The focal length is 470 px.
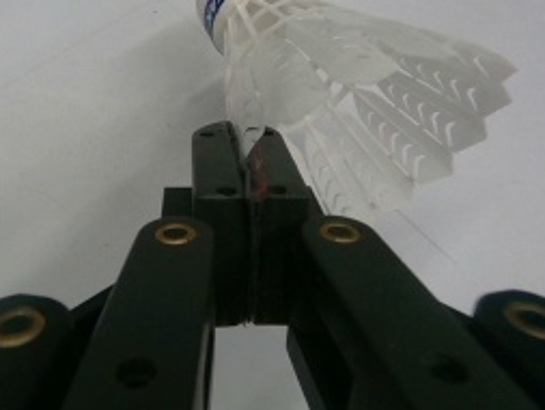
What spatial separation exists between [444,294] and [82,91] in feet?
0.421

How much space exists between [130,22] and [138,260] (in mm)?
119

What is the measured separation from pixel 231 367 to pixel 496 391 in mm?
80

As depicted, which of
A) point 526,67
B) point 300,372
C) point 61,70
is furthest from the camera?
point 526,67

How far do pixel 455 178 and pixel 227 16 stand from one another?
0.309 feet

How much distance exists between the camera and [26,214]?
12.4 cm

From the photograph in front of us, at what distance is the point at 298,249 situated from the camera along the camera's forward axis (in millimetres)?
82

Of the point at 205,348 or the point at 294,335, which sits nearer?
the point at 205,348

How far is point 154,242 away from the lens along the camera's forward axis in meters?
0.075

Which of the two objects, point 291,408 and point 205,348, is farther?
point 291,408

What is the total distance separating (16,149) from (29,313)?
0.292 ft

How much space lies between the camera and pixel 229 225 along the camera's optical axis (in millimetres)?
87

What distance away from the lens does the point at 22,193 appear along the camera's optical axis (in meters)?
0.126

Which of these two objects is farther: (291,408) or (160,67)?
(160,67)

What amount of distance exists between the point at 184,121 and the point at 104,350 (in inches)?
4.12

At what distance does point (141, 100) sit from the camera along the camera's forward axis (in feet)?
0.485

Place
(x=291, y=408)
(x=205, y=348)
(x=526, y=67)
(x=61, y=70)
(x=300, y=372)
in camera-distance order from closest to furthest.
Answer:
1. (x=205, y=348)
2. (x=300, y=372)
3. (x=291, y=408)
4. (x=61, y=70)
5. (x=526, y=67)

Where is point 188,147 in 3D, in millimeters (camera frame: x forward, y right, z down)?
(145, -27, -18)

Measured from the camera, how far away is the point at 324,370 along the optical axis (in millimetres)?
78

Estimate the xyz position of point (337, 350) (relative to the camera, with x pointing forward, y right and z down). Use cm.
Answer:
(7.4, 1.0, 2.2)

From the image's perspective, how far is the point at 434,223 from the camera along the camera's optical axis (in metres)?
0.156

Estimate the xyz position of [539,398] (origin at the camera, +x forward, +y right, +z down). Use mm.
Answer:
(57, 30, 22)

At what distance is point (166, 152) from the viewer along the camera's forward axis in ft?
0.469
